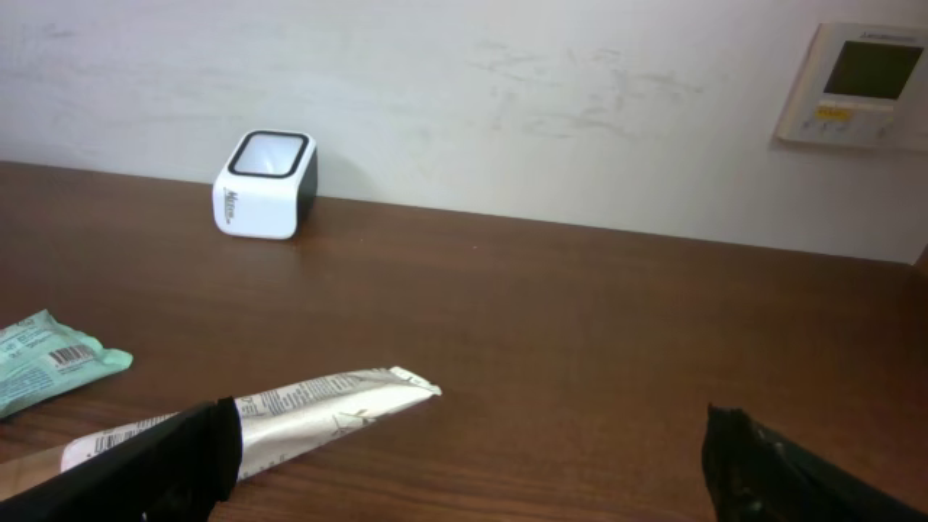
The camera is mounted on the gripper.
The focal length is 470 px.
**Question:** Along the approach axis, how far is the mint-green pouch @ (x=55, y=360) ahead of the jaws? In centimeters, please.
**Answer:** 17.2

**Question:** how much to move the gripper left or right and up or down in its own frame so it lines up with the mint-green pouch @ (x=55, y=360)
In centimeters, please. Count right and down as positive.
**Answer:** -26.2, 11.3

